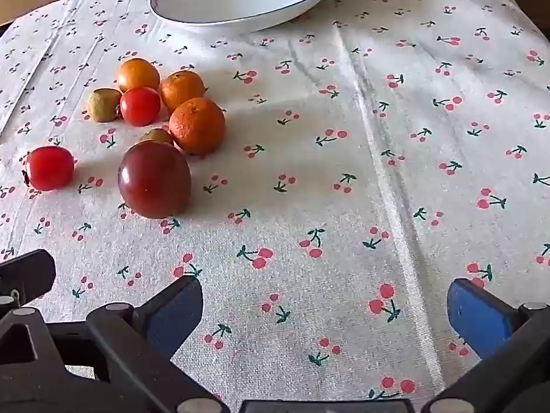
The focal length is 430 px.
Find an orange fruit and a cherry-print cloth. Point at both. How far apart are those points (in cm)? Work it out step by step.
Orange fruit: pixel (196, 124), depth ≈ 25.0 cm
Cherry-print cloth: pixel (412, 139), depth ≈ 25.4 cm
Gap in the image plane ≈ 13.0 cm
Depth gap = 25.4 − 25.0 = 0.4 cm
Straight-line distance = √(gap in the image plane² + depth gap²) = √(13.0² + 0.4²) = 13.0 cm
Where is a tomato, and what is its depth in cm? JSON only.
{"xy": [51, 166], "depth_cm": 24.0}
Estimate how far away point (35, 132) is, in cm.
29.2
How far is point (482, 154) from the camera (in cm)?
23.8
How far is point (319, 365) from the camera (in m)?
0.172
